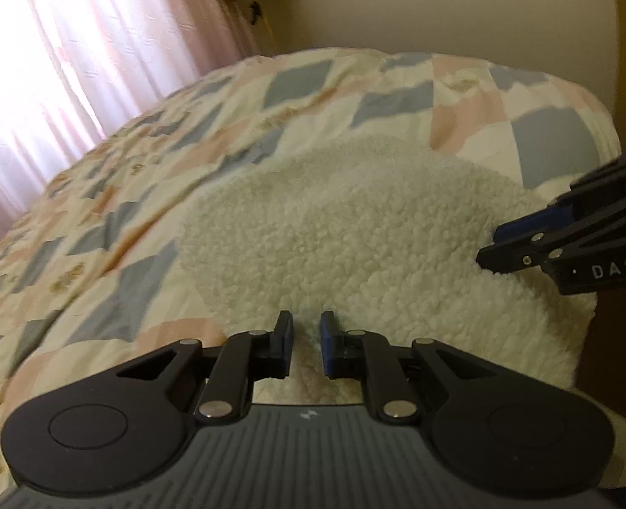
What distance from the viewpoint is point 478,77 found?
450 mm

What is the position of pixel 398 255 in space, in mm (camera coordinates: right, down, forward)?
(48, 1, 171)

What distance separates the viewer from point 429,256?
6.64 inches

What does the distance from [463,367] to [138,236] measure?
1.493 ft

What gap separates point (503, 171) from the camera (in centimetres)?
25.3

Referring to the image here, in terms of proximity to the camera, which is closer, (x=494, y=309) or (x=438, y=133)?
(x=494, y=309)

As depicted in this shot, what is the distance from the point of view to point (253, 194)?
0.214 m

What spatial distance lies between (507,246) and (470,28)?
149.4 centimetres

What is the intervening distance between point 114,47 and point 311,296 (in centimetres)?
194.3

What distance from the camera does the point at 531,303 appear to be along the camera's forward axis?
137 millimetres

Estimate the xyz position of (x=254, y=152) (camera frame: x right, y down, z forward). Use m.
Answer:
(-0.095, -0.165, 0.483)

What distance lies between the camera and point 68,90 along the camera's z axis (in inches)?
45.49

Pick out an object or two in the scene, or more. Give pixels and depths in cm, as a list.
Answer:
- cream fleece garment [357, 210]: 19.2 cm
- patchwork quilt [125, 210]: 49.5 cm

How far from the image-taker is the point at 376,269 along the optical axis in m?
0.169

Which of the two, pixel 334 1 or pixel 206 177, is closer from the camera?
pixel 206 177

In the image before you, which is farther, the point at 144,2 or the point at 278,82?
the point at 144,2

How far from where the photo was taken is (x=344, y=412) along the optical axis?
6.2cm

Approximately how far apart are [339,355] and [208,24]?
2.152 meters
